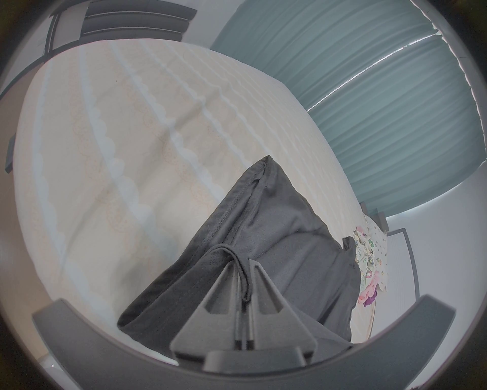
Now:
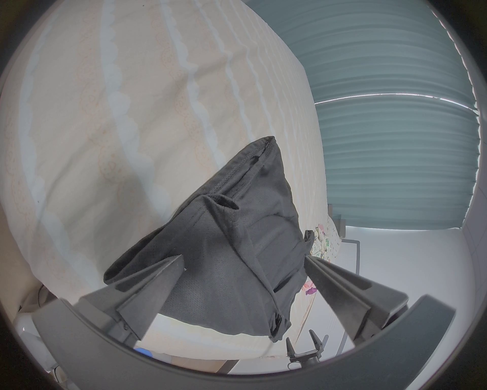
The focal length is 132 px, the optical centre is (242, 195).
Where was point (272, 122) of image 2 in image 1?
[265, 143]
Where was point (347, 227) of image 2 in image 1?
[387, 218]
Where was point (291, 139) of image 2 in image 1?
[292, 152]
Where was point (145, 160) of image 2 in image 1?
[146, 209]
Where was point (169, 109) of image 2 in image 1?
[159, 161]
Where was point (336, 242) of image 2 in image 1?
[381, 239]
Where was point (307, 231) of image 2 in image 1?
[344, 239]
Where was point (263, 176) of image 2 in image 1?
[272, 196]
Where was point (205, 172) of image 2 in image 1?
[205, 208]
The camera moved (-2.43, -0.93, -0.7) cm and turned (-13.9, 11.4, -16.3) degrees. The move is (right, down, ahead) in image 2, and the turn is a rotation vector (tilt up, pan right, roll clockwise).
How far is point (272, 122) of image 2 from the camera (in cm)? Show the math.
Match in image 1: (265, 143)
Lens distortion: too large to triangulate
Estimated depth: about 23.9 cm
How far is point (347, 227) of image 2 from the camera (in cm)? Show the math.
Match in image 1: (387, 218)
Lens distortion: too large to triangulate
Estimated depth: about 161.7 cm
